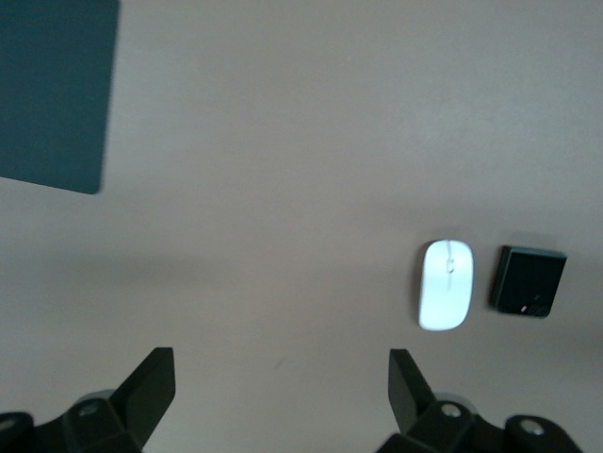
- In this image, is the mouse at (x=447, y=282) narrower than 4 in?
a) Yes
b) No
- a) Yes
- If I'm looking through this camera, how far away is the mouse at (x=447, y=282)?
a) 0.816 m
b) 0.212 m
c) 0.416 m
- c) 0.416 m
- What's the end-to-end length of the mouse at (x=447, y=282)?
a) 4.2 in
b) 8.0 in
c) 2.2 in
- a) 4.2 in
